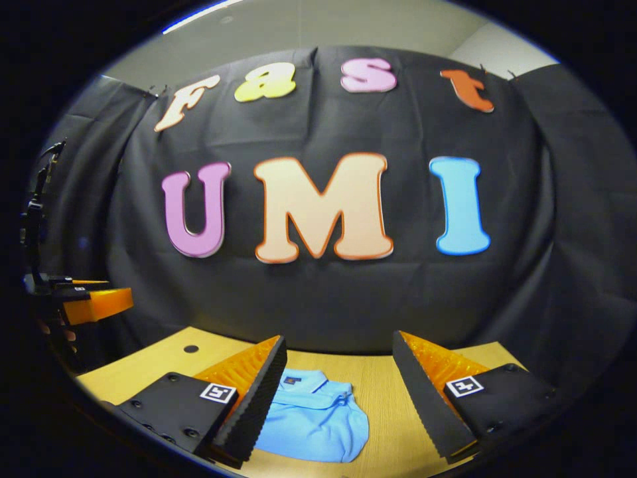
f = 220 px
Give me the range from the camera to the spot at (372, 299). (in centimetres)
50.4 centimetres

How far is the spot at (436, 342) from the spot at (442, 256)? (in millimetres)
289 millimetres

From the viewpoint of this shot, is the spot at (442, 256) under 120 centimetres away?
yes

